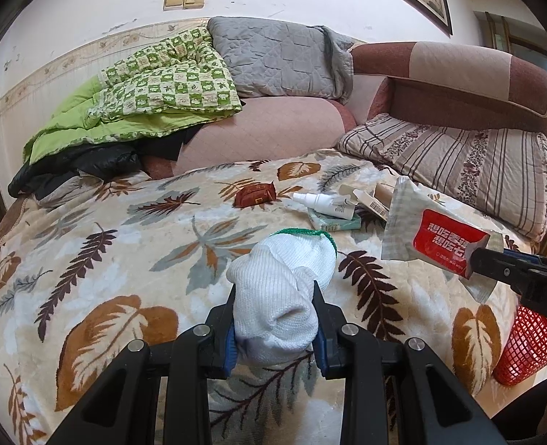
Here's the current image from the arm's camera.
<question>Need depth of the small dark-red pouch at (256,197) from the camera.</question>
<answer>387 millimeters.</answer>
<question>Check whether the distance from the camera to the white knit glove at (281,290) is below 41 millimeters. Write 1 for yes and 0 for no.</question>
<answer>0</answer>
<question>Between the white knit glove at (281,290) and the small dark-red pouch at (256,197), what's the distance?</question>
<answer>314 millimeters.</answer>
